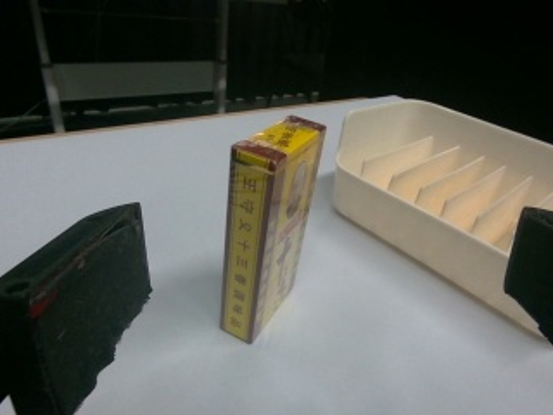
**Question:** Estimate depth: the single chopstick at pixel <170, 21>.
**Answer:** This photo doesn't show any single chopstick.

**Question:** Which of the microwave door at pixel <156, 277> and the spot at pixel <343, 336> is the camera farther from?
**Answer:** I can't find the microwave door in this picture.

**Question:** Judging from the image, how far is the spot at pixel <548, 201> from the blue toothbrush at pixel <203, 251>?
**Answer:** This image doesn't seem to have a blue toothbrush in it.

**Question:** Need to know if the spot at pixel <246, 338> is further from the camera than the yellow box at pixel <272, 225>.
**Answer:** yes

